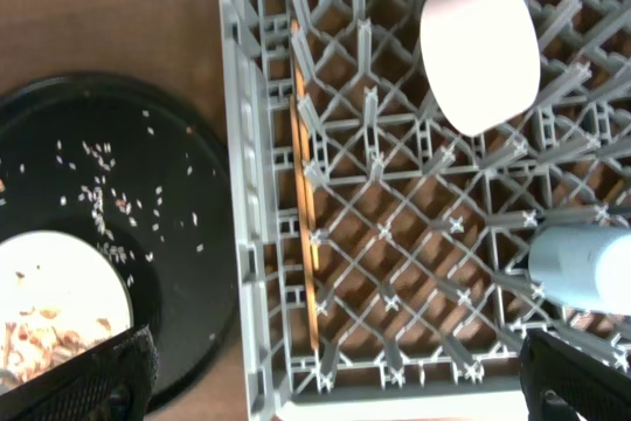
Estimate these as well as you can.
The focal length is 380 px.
Query: In this wrist-cam shot, is the round tray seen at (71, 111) right of the fingers?
A. No
B. Yes
Result: A
Query: The white bowl seen at (87, 287): left or right of the hand?
A. left
B. right
Result: A
Query: How far is it, along the gripper's heading, from the fingertips to the white bowl seen at (87, 287)?
A. 16 centimetres
B. 24 centimetres
Result: B
Query: Tell me the along-axis distance from the gripper's tips to the round tray.
A. 34 centimetres
B. 16 centimetres
C. 3 centimetres
D. 7 centimetres
Result: A
